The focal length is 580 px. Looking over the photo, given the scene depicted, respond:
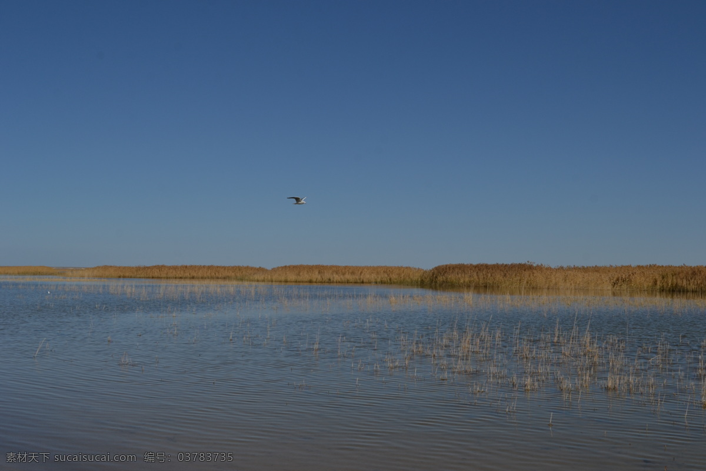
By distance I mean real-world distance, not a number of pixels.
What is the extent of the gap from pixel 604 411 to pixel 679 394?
1954mm

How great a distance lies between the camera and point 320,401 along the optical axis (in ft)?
27.0

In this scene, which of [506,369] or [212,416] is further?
[506,369]

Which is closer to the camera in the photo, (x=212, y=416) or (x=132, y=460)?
(x=132, y=460)

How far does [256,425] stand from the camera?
6.94 m

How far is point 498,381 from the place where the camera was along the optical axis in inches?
384

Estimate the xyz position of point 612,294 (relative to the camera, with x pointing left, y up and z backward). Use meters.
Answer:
(-14.83, -3.38, -32.94)

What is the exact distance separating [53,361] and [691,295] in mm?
32352

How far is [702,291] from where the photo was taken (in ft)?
117

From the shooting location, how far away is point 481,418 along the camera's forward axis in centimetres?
743

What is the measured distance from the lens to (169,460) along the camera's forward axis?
5.61 m

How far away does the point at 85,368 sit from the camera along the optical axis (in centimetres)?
1041

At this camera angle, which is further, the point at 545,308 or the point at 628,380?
the point at 545,308

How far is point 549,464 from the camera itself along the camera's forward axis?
226 inches

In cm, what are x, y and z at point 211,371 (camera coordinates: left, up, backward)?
(256, -246, -1043)

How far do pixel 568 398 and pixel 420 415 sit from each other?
2.57 m

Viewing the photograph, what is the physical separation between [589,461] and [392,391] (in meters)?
3.60

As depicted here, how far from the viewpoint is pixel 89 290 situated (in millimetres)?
35812

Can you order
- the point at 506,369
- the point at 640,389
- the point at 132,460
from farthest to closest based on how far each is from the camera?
the point at 506,369
the point at 640,389
the point at 132,460

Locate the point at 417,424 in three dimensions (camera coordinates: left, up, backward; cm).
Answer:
(-80, -233, -712)

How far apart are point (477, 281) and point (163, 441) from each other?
40.2 meters

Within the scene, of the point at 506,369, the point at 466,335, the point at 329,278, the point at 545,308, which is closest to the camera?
the point at 506,369

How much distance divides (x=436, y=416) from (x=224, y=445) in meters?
2.81
